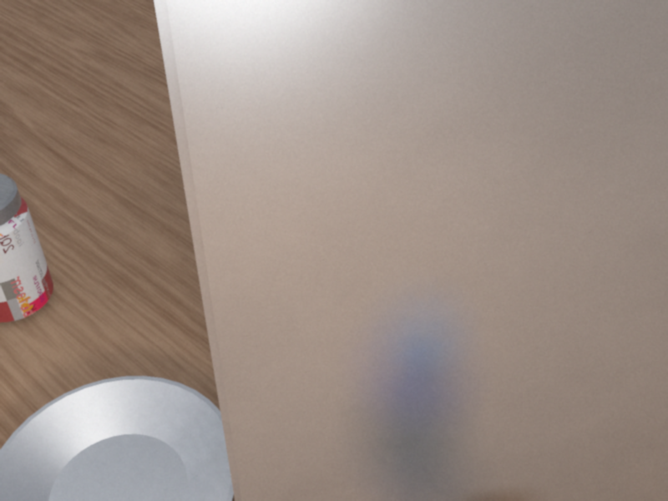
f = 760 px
How much distance separates the camera from the spot at (151,388)? I need it in cm. ~49.6cm
Is the spot at (274,226) further away from the camera than the spot at (225,377)? Write 1 for yes and 0 for no. 0
I need to know which of the spot at (333,468) and the spot at (614,275) is farther from the camera. the spot at (333,468)
how far is the spot at (333,468) from the spot at (541,84) in real life
I need it in cm. ~19.3cm
For this image, is the spot at (191,38) less than 8.8cm away from the camera? Write 1 for yes and 0 for no. 0
Along the viewing direction, how far away is the spot at (541,84)? I need it in cm. ~22.0cm
Based on this photo, what's the distance between the spot at (274,226) and the spot at (151,388)? I need it in cm. ~29.3cm
